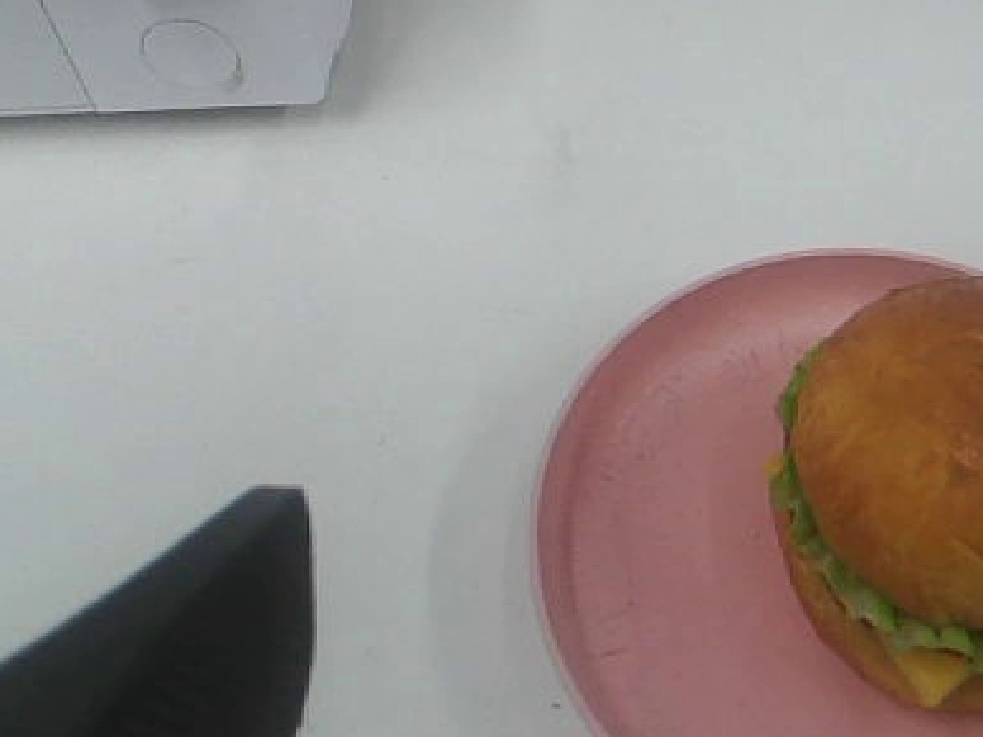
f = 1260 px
Query: Teleop here — fingers closer to the pink plate seen at <659, 581> or the burger seen at <961, 457>?
Result: The burger.
